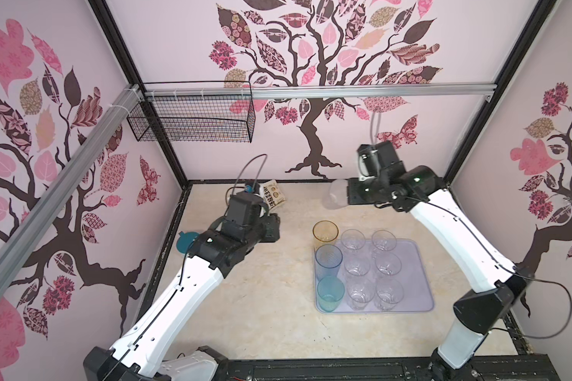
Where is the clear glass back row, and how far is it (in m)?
(388, 264), 0.965 m
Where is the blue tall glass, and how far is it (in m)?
(326, 255), 0.904 m
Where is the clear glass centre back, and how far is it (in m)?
(389, 295), 0.893 m
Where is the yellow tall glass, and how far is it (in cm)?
(325, 232), 90.8 cm
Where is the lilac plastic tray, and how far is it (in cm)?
(370, 275), 94.9 cm
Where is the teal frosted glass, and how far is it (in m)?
(329, 290), 0.888 m
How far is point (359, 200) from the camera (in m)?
0.674
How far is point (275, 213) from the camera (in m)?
0.682
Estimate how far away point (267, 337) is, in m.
0.827
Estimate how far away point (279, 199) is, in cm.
112.9
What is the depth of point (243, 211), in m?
0.530
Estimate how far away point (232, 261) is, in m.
0.510
